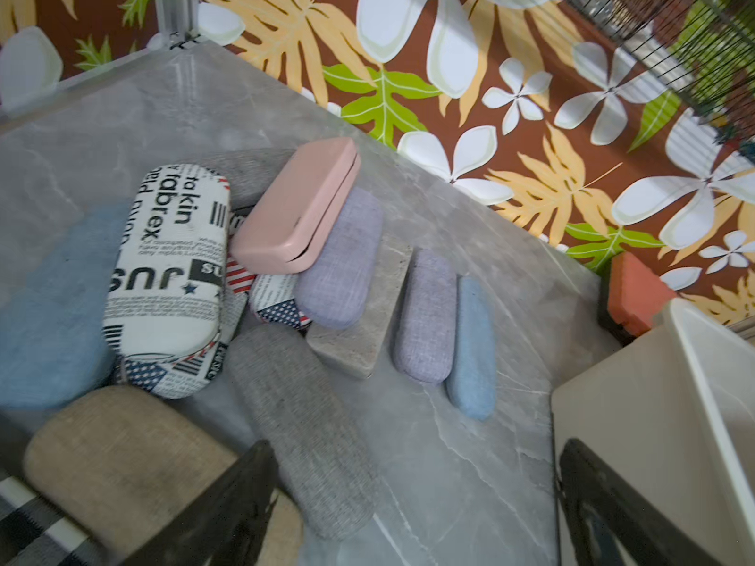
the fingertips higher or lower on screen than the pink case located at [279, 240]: lower
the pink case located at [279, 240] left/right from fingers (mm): 108 left
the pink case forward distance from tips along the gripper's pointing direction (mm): 173
